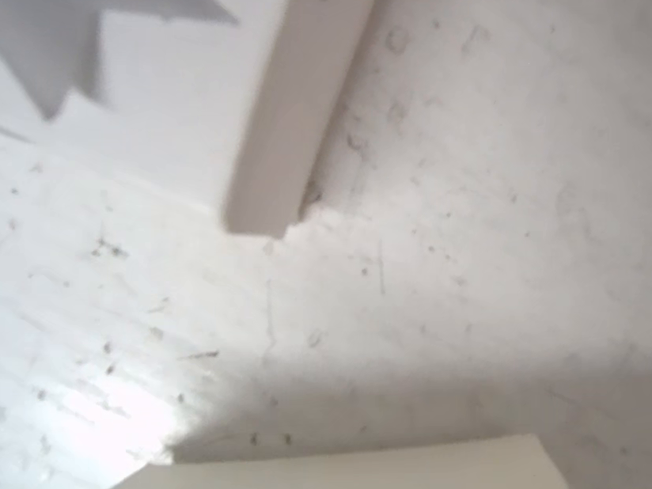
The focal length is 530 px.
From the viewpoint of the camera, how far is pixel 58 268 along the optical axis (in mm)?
107

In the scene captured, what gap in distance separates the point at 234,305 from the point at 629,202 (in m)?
0.07

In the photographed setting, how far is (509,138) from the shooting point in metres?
0.09

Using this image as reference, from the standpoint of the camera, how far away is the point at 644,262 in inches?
3.35

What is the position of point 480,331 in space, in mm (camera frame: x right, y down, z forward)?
(28, 15, 91)

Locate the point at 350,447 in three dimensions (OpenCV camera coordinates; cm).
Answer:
(0.5, 3.5, 9.6)

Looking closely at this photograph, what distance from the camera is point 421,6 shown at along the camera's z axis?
9.4cm

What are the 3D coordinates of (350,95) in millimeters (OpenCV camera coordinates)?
(5, -24, 96)

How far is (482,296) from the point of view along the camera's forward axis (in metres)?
0.09

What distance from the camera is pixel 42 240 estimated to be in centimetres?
10.7

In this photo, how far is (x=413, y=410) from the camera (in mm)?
93

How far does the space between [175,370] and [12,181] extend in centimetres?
4.2

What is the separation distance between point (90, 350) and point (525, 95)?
0.09m

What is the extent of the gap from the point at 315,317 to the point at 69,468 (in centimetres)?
5.3

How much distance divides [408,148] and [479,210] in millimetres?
16

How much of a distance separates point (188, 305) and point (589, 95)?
0.259ft

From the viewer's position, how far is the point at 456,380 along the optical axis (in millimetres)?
92

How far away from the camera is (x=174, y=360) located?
10.2cm
